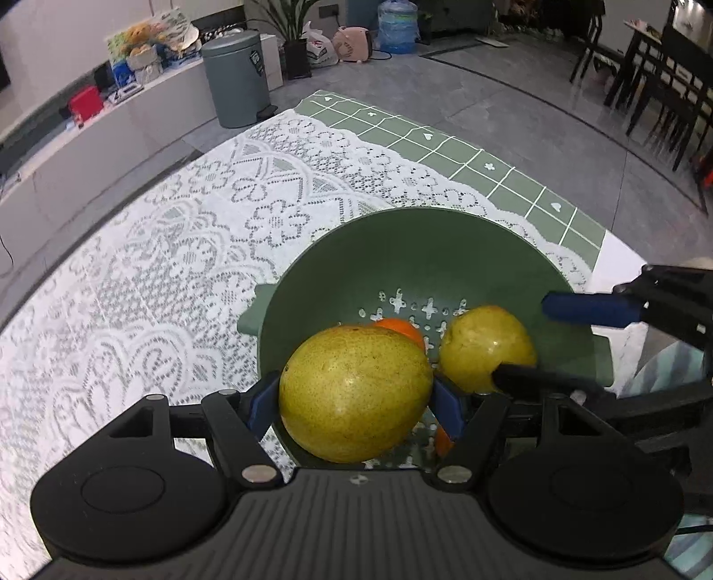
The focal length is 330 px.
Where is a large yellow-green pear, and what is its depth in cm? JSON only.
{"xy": [354, 392], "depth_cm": 12.0}
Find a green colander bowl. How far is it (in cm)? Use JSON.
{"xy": [446, 250], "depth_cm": 24.4}
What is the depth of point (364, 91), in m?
1.420
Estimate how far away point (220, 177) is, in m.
0.383
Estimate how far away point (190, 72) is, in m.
1.038
